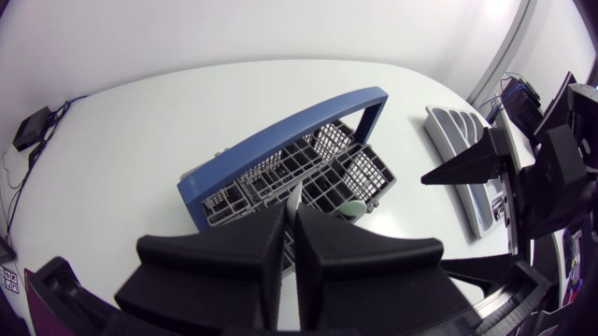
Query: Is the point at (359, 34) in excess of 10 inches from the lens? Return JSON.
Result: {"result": true}
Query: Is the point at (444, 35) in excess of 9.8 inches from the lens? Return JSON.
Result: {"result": true}
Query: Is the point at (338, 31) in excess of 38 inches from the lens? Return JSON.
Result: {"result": false}
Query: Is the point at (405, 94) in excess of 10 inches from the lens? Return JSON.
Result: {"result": true}
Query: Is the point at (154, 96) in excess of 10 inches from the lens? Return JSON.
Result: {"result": true}
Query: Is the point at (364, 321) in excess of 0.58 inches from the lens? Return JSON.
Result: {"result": true}
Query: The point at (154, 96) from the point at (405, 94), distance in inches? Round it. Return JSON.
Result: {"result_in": 28}
